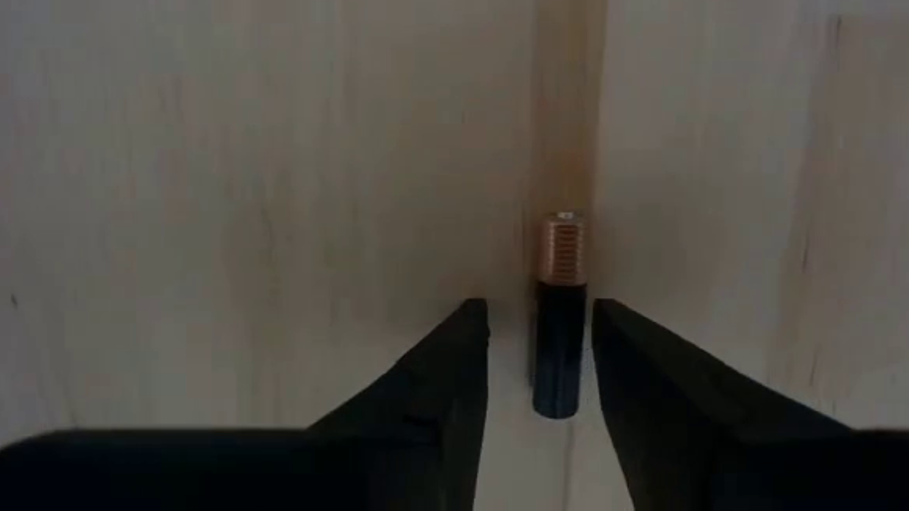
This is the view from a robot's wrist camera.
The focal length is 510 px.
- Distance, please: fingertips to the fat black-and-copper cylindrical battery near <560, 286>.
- Looks like 11 mm.
